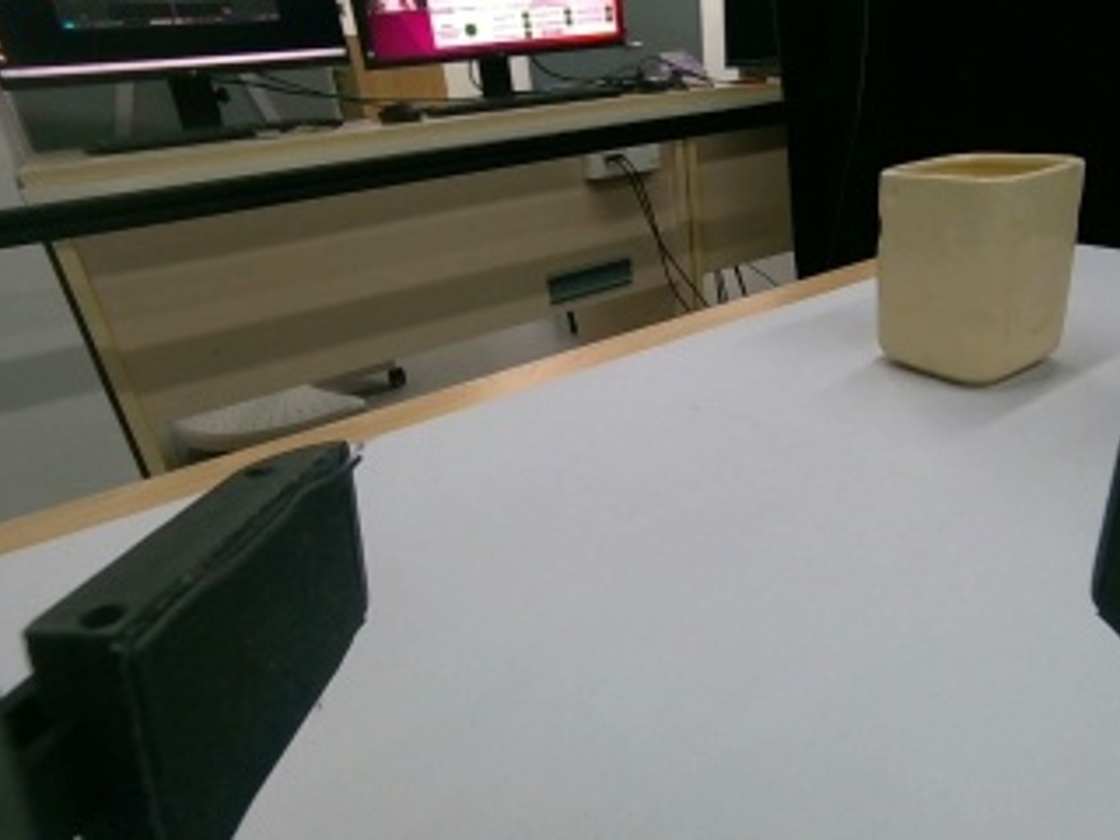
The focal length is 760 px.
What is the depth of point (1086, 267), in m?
0.590
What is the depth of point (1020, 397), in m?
0.391
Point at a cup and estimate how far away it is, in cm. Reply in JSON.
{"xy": [978, 211], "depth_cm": 36.5}
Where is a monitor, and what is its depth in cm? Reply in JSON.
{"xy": [418, 40], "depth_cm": 163.2}
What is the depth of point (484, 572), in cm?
29.3
